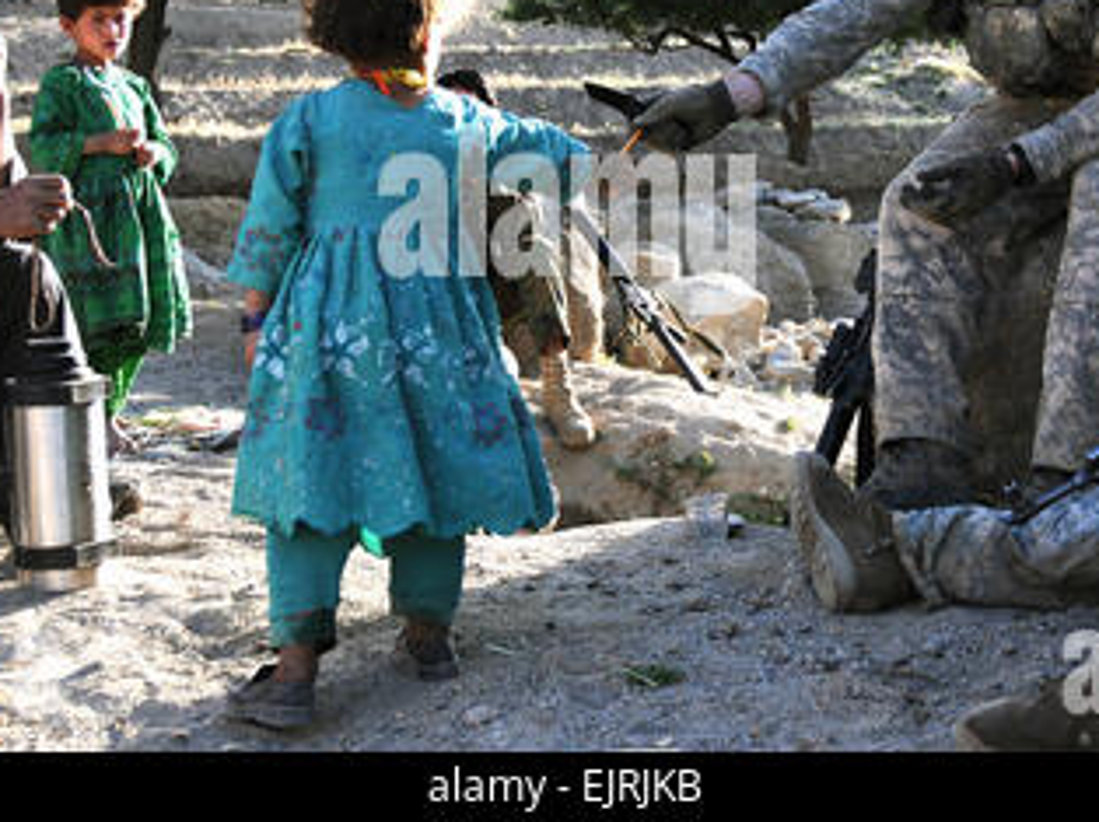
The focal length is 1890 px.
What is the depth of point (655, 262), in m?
12.203
